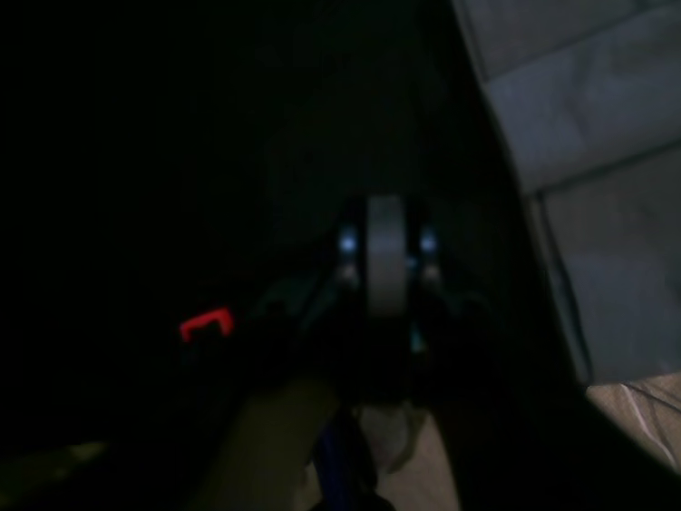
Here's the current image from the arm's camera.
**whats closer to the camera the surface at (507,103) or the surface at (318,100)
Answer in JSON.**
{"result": "surface at (507,103)"}

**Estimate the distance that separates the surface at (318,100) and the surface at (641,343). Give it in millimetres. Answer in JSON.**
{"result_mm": 168}

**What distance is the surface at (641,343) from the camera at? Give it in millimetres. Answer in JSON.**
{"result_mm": 163}

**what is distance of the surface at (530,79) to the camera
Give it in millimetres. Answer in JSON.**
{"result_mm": 183}

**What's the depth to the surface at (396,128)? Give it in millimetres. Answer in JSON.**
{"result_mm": 217}

